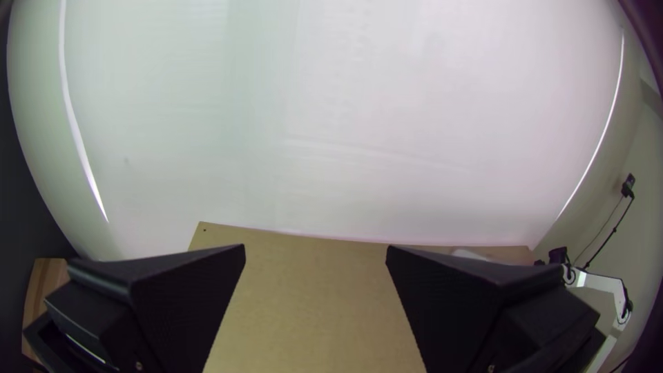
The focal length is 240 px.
<question>Camera distance of the spot at pixel (x=395, y=226) in centimeters? Roughly is fine. Digits only.</question>
<answer>60</answer>
<question>From where the camera sits, does the spot at pixel (x=443, y=217) lie nearer than the spot at pixel (x=337, y=40)? Answer yes or no.</question>
<answer>No</answer>
<question>Checking: how far is the spot at pixel (x=400, y=252) from my camera right now in centimeters? Roughly is fine. Digits only.</question>
<answer>9</answer>
<question>Order the spot at pixel (x=519, y=190) and the spot at pixel (x=378, y=51) by distance to the camera: which is closest?</question>
<answer>spot at pixel (x=378, y=51)</answer>
